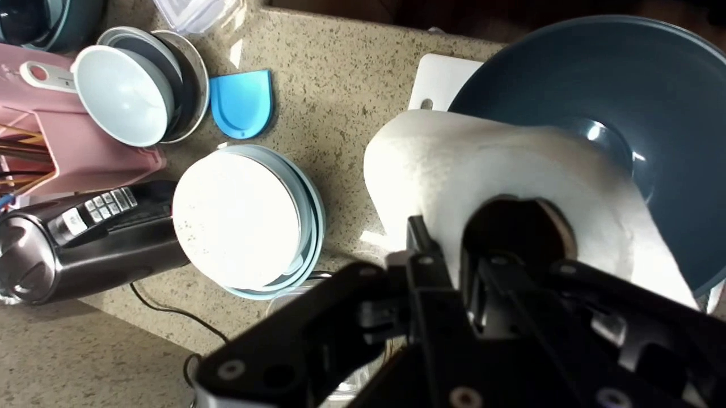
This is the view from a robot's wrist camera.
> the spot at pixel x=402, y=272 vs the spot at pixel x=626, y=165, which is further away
the spot at pixel x=626, y=165
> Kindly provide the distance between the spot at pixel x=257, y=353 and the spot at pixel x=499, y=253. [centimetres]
roughly 8.3 centimeters
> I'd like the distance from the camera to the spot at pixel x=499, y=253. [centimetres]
roughly 13.5 centimeters
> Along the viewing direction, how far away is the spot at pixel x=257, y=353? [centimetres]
roughly 8.8 centimeters
